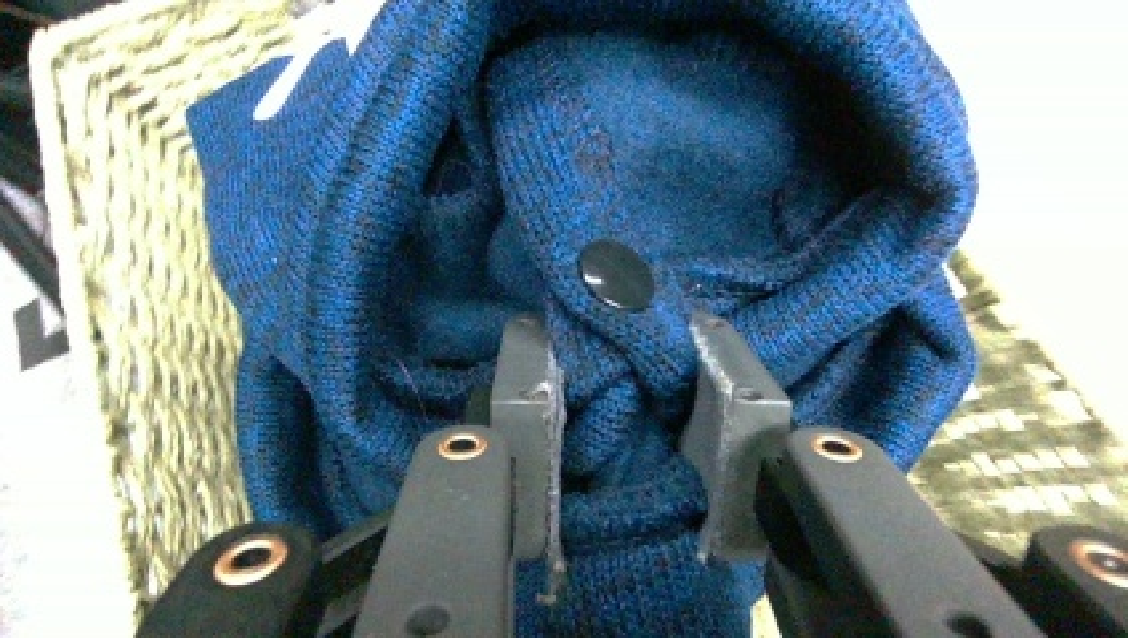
The round black snap button at <615, 275> measures 1cm across.
